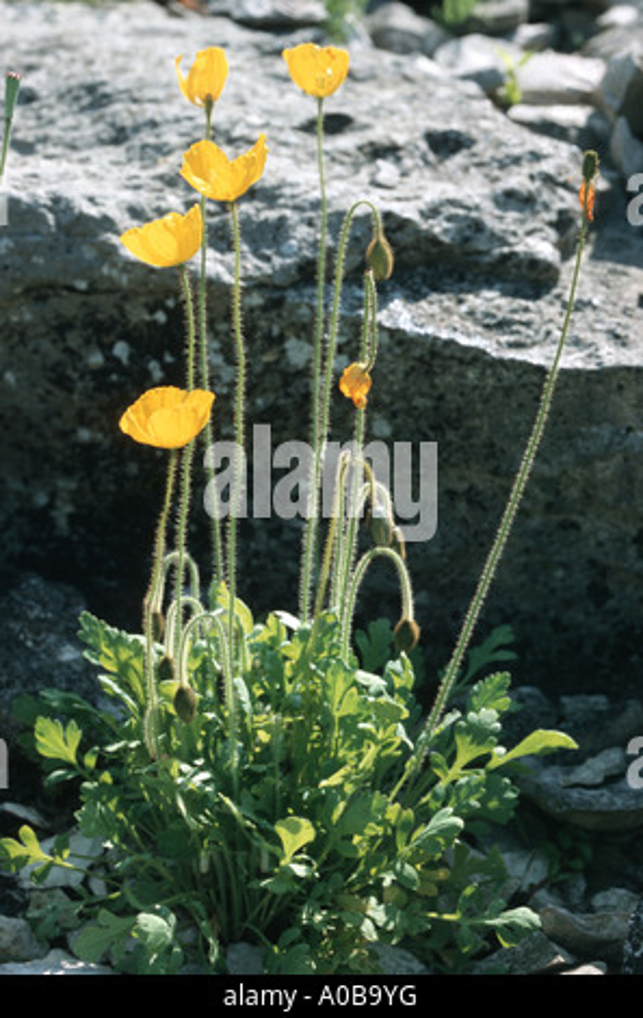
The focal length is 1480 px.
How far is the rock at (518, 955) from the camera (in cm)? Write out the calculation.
Edge pixels: (472, 971), (566, 953)
Physical size ≈ 18.8 cm
Apparent size = √((566 - 472)² + (971 - 953)²) = 96 px
Distance = focal length × physical size / apparent size = 1480 × 18.8 / 96 = 289.8 cm
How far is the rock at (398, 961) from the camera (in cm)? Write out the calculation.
Edge pixels: (375, 961), (426, 967)
Physical size ≈ 10.0 cm
Apparent size = √((426 - 375)² + (967 - 961)²) = 51 px
Distance = focal length × physical size / apparent size = 1480 × 10.0 / 51 = 290.2 cm
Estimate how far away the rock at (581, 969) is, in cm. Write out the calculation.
Edge pixels: (561, 971), (607, 971)
Physical size ≈ 8.7 cm
Apparent size = 607 - 561 = 46 px
Distance = focal length × physical size / apparent size = 1480 × 8.7 / 46 = 279.9 cm
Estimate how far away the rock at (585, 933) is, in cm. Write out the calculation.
Edge pixels: (540, 917), (629, 925)
Physical size ≈ 17.9 cm
Apparent size = √((629 - 540)² + (925 - 917)²) = 89 px
Distance = focal length × physical size / apparent size = 1480 × 17.9 / 89 = 297.7 cm
